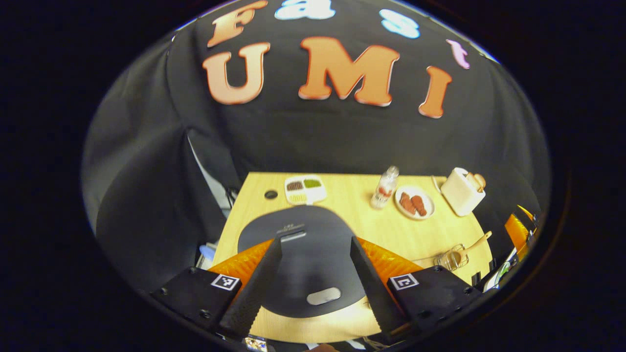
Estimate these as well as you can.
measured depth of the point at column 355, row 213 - 56.7cm
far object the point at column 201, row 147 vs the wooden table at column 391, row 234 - The point at column 201, row 147
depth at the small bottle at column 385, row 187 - 49.2cm
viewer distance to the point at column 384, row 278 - 7.2cm
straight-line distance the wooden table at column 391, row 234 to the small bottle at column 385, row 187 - 19.8cm
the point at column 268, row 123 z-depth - 60.9cm
